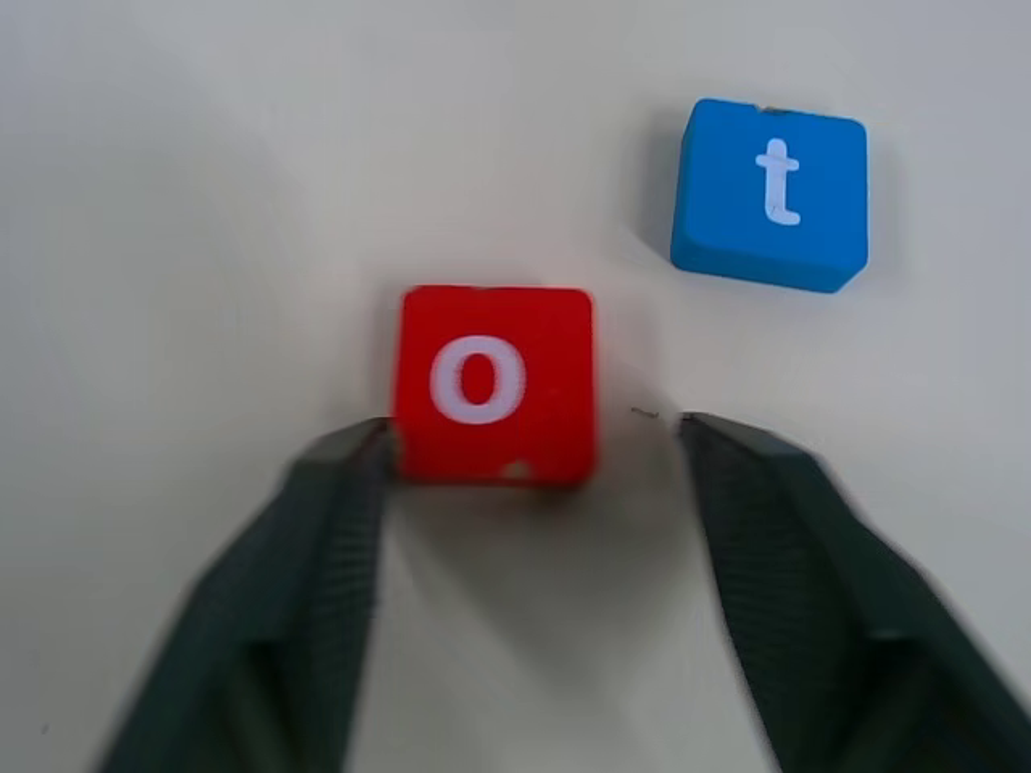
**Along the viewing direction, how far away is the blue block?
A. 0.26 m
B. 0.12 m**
B

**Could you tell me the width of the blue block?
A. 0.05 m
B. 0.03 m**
B

